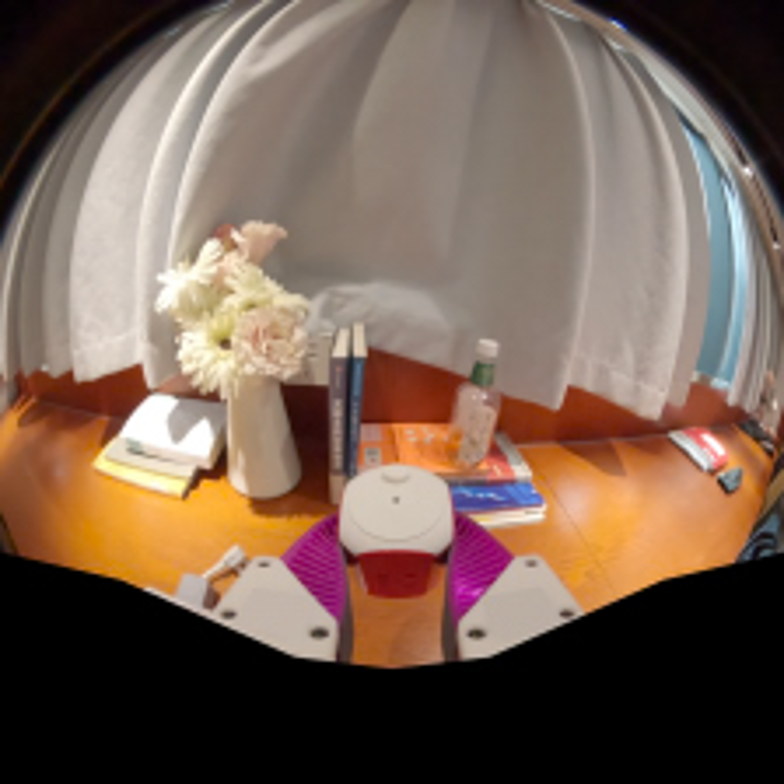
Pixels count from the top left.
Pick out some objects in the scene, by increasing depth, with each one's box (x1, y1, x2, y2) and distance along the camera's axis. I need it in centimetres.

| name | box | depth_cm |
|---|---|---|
| flower bouquet | [154, 220, 308, 497] | 28.7 |
| white plastic plug | [203, 546, 248, 581] | 29.2 |
| blue book | [346, 322, 368, 480] | 35.7 |
| blue book | [329, 329, 350, 504] | 39.9 |
| white vase | [228, 374, 301, 500] | 41.4 |
| white book | [469, 508, 546, 528] | 42.0 |
| clear glass bottle | [448, 340, 500, 469] | 43.1 |
| blue book | [448, 483, 546, 514] | 44.7 |
| white book | [119, 392, 228, 469] | 45.1 |
| orange book | [392, 424, 532, 483] | 52.1 |

